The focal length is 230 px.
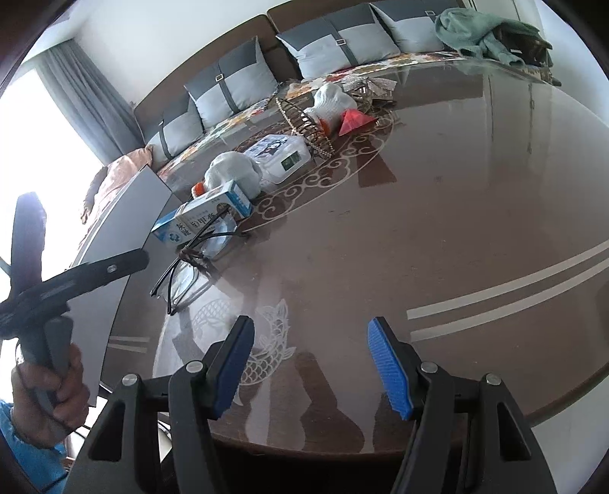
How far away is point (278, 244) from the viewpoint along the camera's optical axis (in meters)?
0.201

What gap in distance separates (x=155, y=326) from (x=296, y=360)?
0.186m

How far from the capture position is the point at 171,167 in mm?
1101

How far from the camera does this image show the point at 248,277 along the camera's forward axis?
0.194m

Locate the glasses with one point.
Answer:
(183, 277)

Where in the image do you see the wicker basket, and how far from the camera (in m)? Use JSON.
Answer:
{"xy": [308, 129], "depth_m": 0.253}

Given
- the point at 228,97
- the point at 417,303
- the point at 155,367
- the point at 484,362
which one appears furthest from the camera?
the point at 228,97

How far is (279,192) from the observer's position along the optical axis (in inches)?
9.91

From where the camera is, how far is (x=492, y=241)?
11.9 cm

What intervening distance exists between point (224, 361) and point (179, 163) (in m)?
0.829

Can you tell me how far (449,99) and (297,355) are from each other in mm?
385

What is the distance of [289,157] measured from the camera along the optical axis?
248 mm

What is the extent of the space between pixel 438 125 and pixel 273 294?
260 millimetres

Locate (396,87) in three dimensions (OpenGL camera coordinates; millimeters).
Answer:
(167, 330, -331)

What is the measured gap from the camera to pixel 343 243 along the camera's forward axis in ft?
0.564

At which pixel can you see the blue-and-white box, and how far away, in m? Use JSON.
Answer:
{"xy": [201, 220], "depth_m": 0.247}

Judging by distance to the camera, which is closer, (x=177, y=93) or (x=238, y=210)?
(x=238, y=210)

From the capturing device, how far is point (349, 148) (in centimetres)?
24.8

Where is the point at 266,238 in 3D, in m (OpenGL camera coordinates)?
(-0.038, 0.021, -0.213)

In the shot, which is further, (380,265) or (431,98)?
(431,98)

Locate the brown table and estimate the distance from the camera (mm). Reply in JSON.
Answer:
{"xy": [437, 228], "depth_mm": 144}
